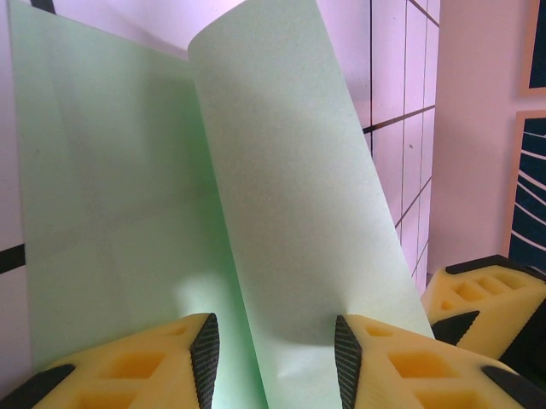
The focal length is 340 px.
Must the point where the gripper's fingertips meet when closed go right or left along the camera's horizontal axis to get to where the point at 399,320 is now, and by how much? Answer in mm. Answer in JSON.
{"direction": "right", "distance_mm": 36}

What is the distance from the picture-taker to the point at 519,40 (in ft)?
1.52

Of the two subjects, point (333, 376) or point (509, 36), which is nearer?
point (333, 376)

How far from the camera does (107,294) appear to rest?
0.08 m

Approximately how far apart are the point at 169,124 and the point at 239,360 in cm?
8.8

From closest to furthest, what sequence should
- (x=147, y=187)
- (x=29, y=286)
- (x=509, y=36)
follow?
(x=29, y=286) → (x=147, y=187) → (x=509, y=36)

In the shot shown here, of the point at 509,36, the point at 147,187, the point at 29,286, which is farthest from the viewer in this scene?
the point at 509,36

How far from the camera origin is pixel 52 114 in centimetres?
6.5

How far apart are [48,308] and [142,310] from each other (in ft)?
0.08

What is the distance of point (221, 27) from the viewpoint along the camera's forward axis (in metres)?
0.08

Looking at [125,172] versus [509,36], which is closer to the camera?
[125,172]

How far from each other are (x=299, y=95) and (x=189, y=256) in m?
0.06

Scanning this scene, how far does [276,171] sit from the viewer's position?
0.08m

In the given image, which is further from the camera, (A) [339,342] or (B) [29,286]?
(A) [339,342]

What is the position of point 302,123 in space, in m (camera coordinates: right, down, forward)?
(0.007, -0.020, 0.081)

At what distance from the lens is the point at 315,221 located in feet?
0.28

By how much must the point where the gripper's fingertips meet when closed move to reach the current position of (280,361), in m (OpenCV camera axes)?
(0.001, 0.011, 0.005)

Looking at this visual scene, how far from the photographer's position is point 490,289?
5.32 inches

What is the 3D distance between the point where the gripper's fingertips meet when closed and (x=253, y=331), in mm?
11

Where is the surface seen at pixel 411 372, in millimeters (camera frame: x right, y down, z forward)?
(30, 35, 71)

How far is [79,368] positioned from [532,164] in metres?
0.61

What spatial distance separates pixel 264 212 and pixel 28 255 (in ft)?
0.17

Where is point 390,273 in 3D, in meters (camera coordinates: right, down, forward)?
(0.034, 0.019, 0.095)

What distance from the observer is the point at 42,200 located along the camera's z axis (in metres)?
0.07

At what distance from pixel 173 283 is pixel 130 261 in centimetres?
1.6

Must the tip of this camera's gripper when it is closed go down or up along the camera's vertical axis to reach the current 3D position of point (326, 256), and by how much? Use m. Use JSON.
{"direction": "up", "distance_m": 0.021}

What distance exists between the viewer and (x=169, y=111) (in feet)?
0.29
